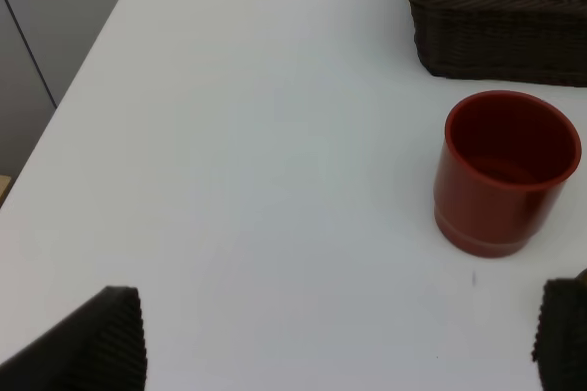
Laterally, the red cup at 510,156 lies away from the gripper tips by 13 centimeters right.
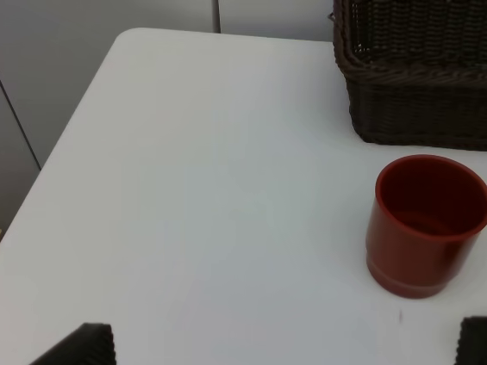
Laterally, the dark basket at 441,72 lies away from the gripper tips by 14 centimeters right.
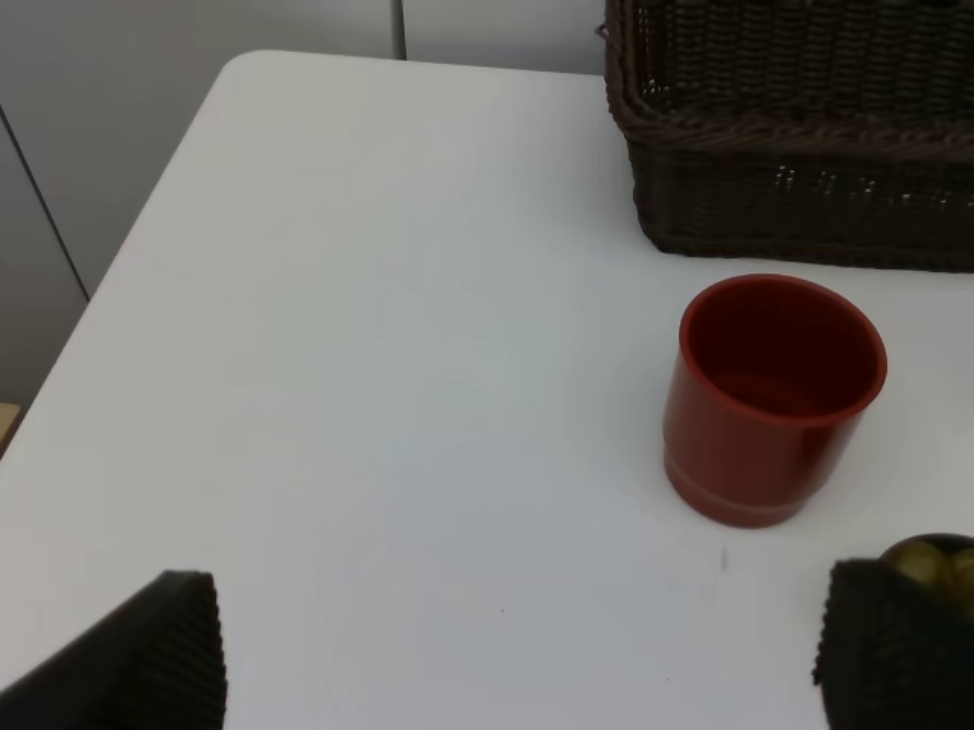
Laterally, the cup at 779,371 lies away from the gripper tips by 13 centimeters right.
